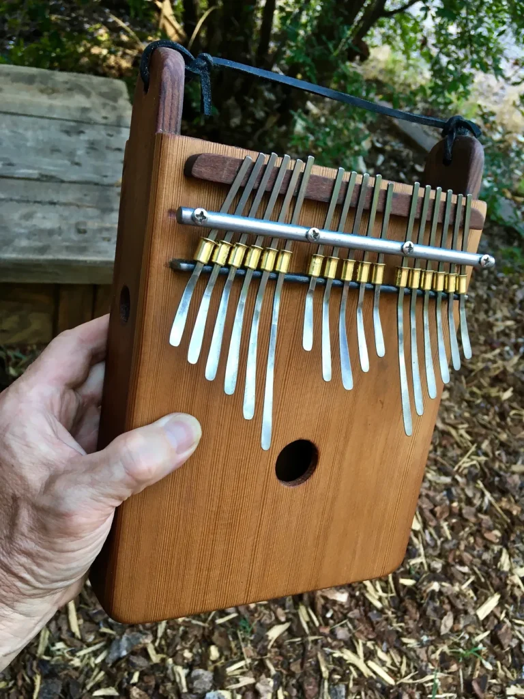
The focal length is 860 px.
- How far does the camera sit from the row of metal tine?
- Approx. 41 cm.
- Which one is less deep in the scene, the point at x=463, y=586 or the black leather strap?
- The black leather strap.
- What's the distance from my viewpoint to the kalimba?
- Approx. 42 cm.
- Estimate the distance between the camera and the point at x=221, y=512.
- Approx. 44 cm.
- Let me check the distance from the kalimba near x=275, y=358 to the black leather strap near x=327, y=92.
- Approx. 14 cm.
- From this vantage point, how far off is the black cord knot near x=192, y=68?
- Approx. 39 cm.
